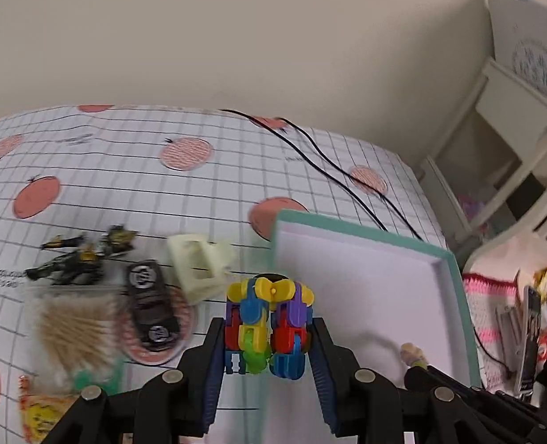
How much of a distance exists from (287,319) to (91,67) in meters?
0.51

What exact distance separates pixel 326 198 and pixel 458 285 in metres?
0.20

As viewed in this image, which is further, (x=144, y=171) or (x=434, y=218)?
(x=434, y=218)

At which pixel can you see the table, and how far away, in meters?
(98, 181), 0.258 meters

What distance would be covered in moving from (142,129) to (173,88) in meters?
0.13

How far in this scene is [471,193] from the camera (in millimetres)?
553

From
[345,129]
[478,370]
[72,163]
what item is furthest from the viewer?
[345,129]

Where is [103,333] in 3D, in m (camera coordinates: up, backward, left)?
(-0.074, -0.149, 0.118)

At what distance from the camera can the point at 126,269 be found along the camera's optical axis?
18.2 centimetres

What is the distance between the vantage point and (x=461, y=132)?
46.6 cm

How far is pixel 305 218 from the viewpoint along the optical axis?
0.849 feet

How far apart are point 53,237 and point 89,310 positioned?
0.11 meters

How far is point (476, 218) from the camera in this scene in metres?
0.37

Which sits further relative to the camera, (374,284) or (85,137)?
(85,137)

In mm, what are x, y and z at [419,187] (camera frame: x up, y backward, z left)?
(67, -426, -254)

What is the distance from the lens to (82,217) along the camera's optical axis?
22.5 cm

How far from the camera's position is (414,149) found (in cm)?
52.2

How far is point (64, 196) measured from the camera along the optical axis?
23.4 centimetres
